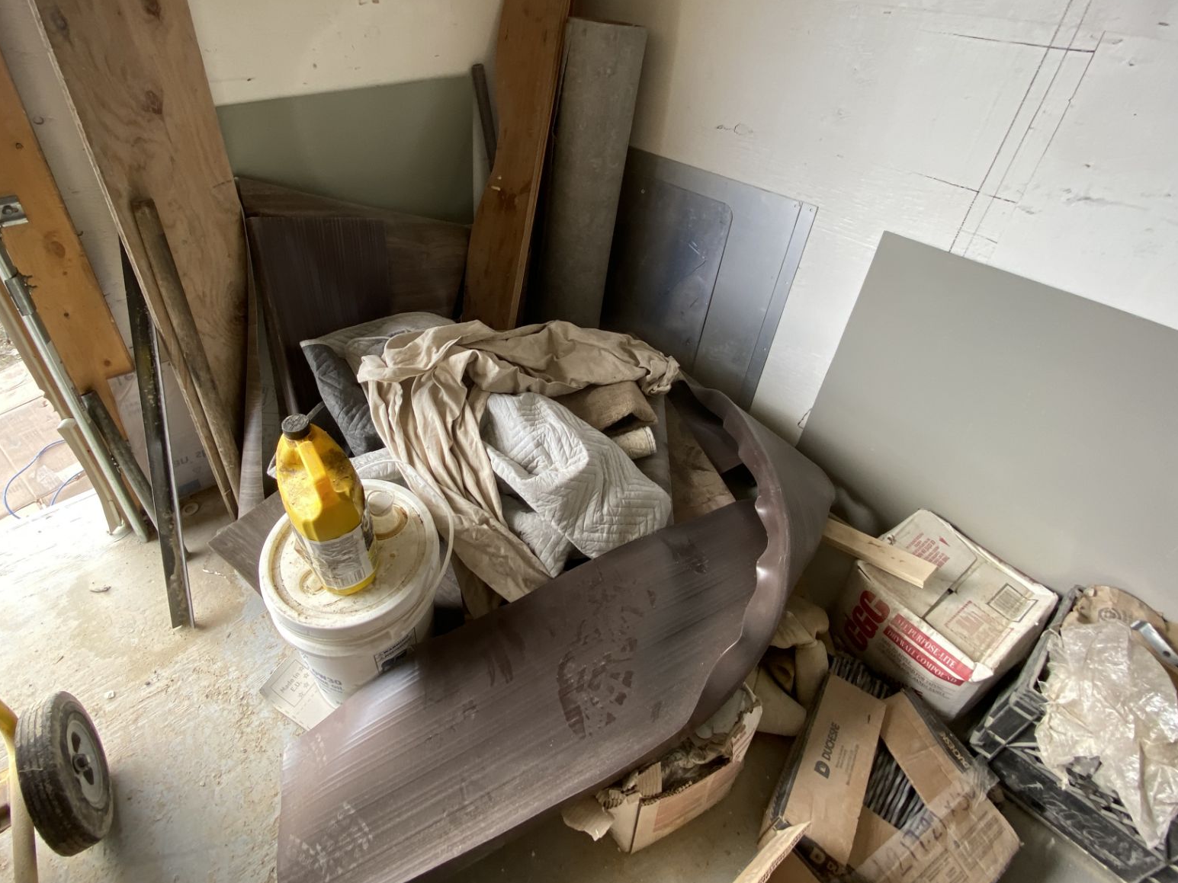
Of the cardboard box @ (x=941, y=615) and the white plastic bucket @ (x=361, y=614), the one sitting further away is the cardboard box.
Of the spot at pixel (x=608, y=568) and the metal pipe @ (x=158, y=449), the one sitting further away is the metal pipe @ (x=158, y=449).
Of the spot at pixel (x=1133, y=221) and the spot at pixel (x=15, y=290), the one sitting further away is the spot at pixel (x=15, y=290).
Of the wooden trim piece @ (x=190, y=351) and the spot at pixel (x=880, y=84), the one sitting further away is the wooden trim piece @ (x=190, y=351).
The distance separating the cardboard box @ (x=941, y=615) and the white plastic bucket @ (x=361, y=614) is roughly 1.03 m.
